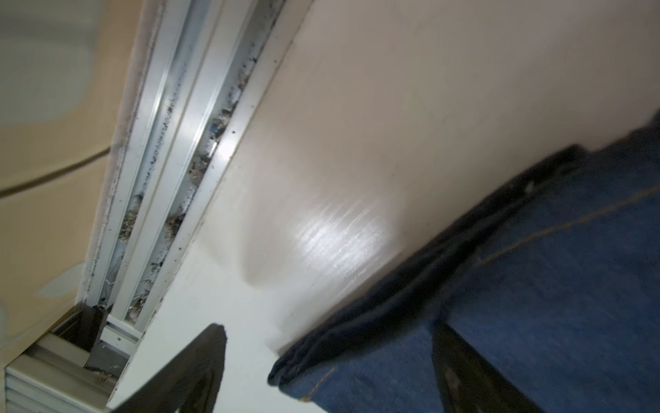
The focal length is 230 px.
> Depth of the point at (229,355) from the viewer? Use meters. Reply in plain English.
From the lens, the point at (229,355) is about 0.139 meters away.
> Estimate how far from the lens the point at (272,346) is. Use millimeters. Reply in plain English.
The depth of the point at (272,346) is 130 millimeters.
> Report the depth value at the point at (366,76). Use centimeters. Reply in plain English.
The camera sees the point at (366,76) at a depth of 6.8 centimeters.
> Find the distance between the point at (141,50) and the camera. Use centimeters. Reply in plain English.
Looking through the camera, the point at (141,50) is about 11.8 centimeters away.
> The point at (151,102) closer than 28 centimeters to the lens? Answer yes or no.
yes
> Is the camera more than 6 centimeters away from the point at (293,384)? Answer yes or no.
yes
